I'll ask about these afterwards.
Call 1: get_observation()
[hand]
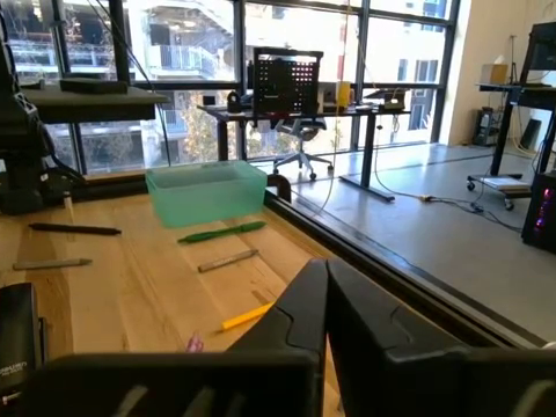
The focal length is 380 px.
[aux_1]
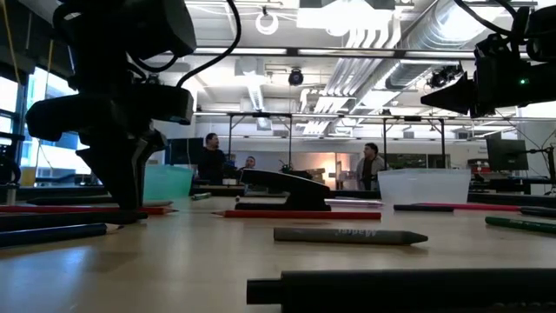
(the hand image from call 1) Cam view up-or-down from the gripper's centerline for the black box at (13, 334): Down.
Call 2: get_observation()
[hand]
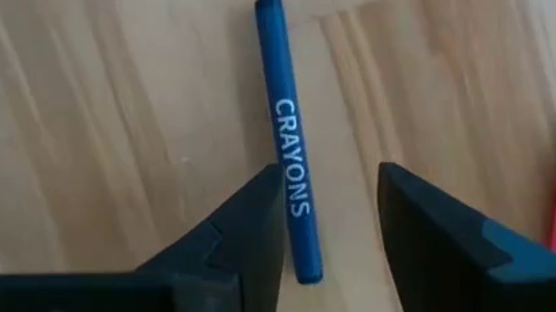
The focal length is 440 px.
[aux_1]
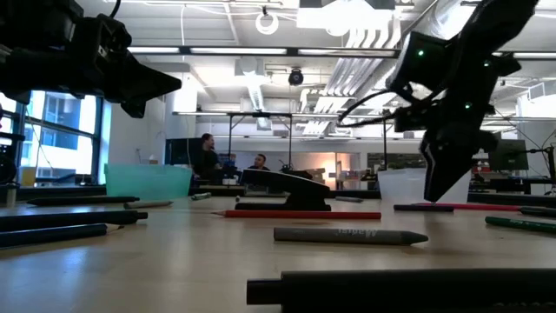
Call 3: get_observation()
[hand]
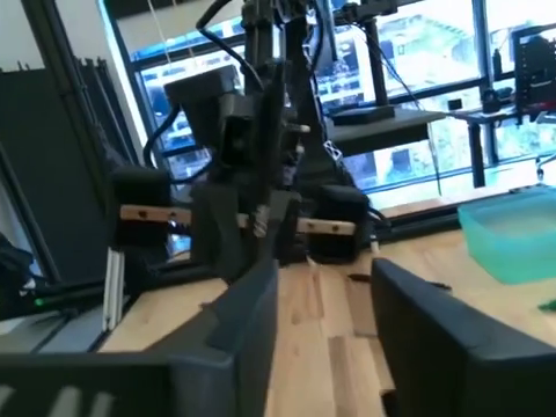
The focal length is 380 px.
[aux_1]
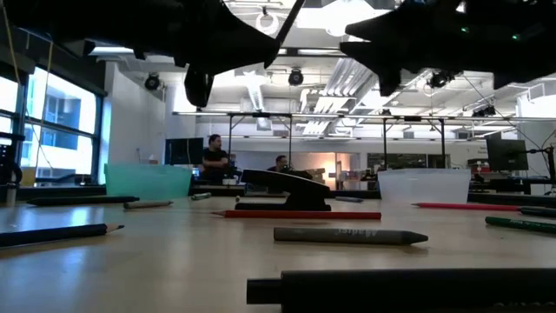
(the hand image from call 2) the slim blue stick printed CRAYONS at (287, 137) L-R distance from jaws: 1.2 centimetres to the left.
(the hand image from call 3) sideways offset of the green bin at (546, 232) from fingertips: 28.1 centimetres to the right.
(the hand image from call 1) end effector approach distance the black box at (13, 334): 13.6 centimetres.
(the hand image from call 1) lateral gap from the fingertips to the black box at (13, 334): 22.5 centimetres to the left.
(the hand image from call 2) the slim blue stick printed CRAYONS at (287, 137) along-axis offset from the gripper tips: 1.0 centimetres.
